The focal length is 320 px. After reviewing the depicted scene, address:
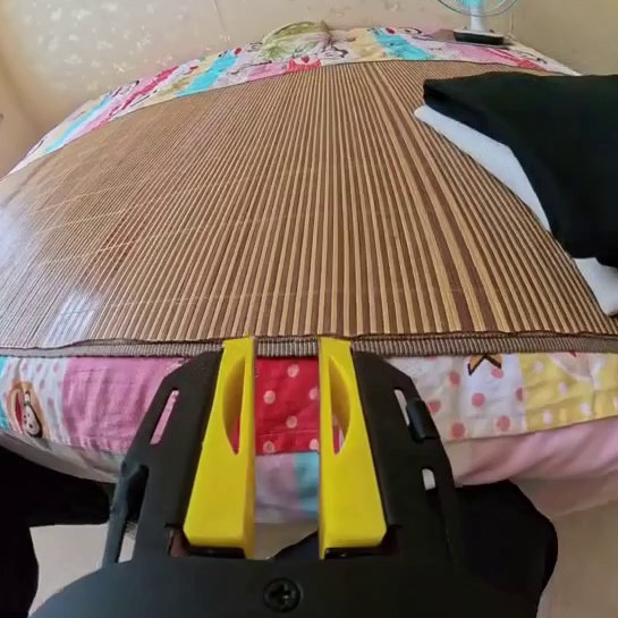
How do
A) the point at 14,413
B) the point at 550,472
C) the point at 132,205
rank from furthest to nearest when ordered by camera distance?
the point at 132,205
the point at 14,413
the point at 550,472

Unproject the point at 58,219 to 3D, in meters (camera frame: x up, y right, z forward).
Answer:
(0.165, -0.412, 0.422)

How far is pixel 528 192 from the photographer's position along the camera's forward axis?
0.246m

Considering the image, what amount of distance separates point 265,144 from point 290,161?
8.1 centimetres

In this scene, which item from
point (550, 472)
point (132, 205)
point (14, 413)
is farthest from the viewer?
point (132, 205)

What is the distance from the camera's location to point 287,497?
0.179 m

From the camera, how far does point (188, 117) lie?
0.597 meters

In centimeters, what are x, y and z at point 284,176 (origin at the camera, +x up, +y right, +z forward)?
(14.9, -2.6, 34.3)

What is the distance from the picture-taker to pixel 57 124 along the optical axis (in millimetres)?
1399

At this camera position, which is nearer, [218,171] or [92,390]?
[92,390]

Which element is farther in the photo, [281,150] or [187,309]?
[281,150]

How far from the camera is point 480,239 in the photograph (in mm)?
239

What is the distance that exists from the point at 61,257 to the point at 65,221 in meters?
0.120

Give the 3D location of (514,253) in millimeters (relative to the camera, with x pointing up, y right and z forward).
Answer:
(48, 163, 225)

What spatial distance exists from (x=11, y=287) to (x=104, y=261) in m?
0.190

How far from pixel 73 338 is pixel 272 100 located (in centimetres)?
56.2

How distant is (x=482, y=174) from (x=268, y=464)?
0.345 meters

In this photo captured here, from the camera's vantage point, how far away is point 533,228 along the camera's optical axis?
244mm

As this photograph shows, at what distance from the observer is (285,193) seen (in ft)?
1.046

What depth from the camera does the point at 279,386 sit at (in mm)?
187

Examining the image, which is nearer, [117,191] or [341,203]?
[341,203]

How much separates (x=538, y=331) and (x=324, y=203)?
209mm

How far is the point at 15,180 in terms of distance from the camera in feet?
2.509
